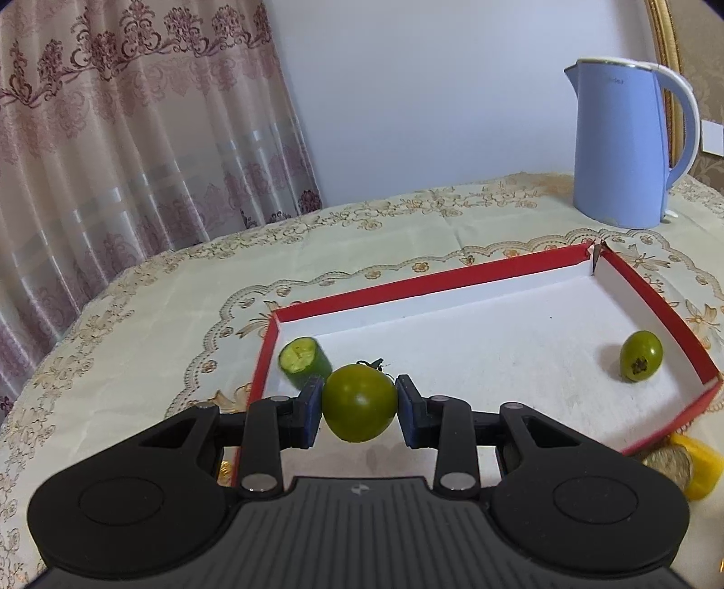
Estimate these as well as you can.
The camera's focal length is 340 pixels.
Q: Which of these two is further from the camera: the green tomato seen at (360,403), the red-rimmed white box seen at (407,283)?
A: The red-rimmed white box is further.
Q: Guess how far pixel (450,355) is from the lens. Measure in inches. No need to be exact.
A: It's 10in away.
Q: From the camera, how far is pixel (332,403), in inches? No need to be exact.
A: The camera is 5in from pixel (332,403).
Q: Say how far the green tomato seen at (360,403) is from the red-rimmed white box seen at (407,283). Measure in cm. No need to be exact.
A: 17cm
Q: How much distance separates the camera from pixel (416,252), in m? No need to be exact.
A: Estimated at 0.40m.
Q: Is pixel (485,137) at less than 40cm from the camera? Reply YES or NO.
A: NO
